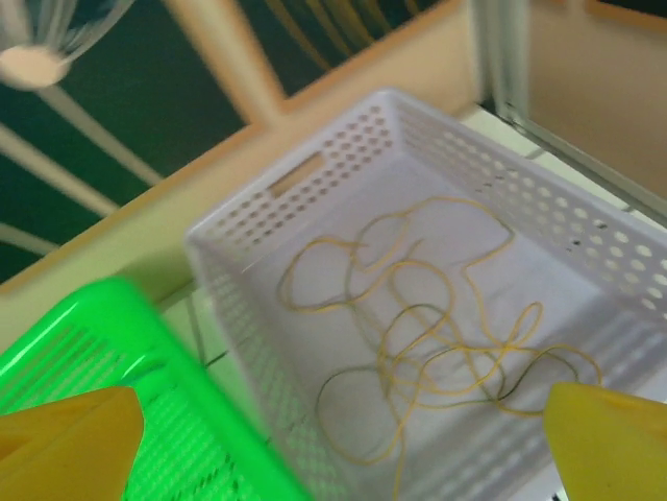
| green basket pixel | column 82, row 333 |
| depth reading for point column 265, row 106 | 40cm. |
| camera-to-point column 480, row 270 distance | 35cm. |
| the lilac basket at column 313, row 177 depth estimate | 42cm. |
